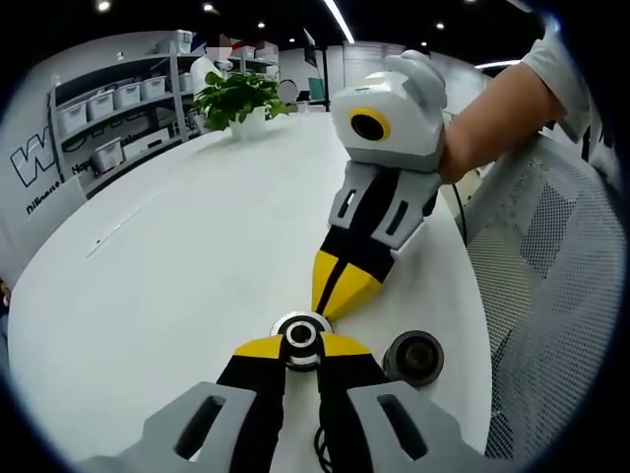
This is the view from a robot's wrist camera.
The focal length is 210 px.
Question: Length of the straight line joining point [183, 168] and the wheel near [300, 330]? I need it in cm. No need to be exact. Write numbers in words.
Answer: fifty-nine centimetres

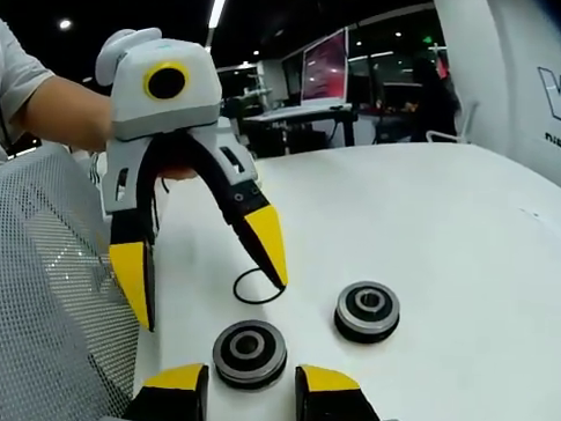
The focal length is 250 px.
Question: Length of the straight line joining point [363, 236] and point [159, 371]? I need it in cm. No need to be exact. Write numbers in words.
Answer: twenty-two centimetres

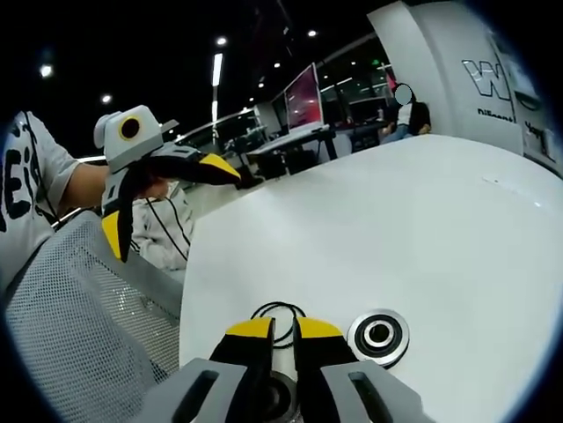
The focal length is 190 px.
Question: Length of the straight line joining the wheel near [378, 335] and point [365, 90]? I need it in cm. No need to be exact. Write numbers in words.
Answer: three hundred seventy-eight centimetres

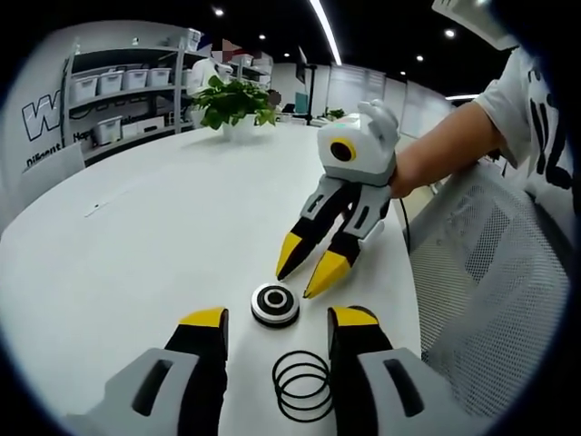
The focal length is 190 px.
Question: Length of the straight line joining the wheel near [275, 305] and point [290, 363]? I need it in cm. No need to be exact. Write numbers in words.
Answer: five centimetres

